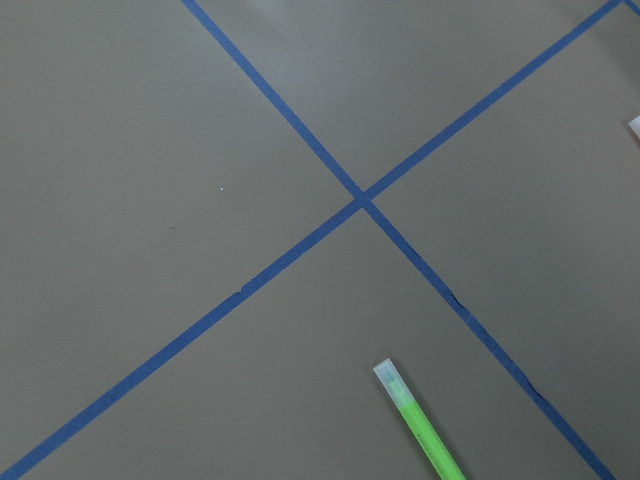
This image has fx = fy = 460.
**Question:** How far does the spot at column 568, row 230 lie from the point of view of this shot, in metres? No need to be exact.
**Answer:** 0.43 metres

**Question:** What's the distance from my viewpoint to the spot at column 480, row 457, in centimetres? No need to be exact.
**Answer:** 37 centimetres

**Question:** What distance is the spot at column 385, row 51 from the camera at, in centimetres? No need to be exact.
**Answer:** 46 centimetres

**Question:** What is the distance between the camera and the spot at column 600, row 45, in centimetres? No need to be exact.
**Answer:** 50 centimetres

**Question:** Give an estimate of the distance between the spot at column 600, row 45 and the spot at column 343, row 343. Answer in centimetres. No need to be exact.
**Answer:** 43 centimetres

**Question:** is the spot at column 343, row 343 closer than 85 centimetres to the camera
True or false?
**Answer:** true

